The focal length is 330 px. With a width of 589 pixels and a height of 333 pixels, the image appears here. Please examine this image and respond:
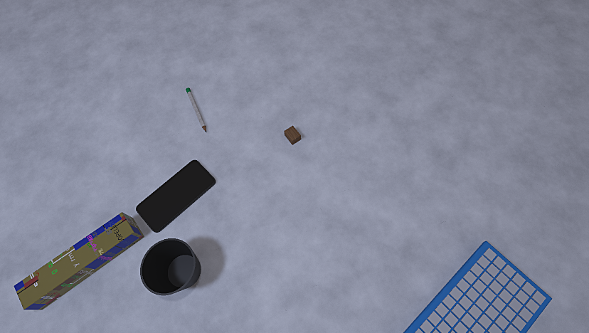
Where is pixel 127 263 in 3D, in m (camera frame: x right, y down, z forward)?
(-0.305, 0.177, 0.607)

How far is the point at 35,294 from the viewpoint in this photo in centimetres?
54.9

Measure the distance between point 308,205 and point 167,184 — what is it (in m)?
0.281

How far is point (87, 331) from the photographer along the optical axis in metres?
0.564

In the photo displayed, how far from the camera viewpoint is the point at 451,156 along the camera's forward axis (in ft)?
2.197

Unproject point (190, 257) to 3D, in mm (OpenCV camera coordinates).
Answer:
(-190, 166, 603)

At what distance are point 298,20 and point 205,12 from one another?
23.9 centimetres

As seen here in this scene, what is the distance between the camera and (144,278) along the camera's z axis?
526mm

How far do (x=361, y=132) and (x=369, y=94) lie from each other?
0.100 meters

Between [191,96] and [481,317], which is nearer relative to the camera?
[481,317]

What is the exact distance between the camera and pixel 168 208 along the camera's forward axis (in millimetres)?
637

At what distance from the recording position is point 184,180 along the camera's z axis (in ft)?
2.163

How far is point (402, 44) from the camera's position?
0.789 meters

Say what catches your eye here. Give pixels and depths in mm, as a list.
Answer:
- box [77,262]: 568 mm
- cup [169,267]: 598 mm
- pencil [196,109]: 724 mm
- block [292,135]: 679 mm

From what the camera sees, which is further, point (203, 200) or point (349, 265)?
point (203, 200)

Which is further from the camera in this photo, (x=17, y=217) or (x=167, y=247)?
(x=17, y=217)

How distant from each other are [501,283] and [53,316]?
76.9 centimetres

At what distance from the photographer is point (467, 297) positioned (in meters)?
0.549
